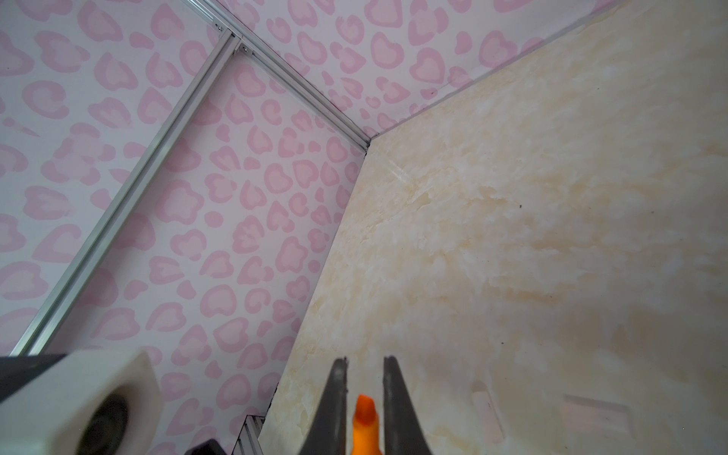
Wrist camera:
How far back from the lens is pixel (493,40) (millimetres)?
About 425 mm

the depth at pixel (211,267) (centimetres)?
About 56.3 cm

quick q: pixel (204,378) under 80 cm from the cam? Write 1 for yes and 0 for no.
1

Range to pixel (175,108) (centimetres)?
About 50.6 cm

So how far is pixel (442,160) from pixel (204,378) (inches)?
About 25.3 in

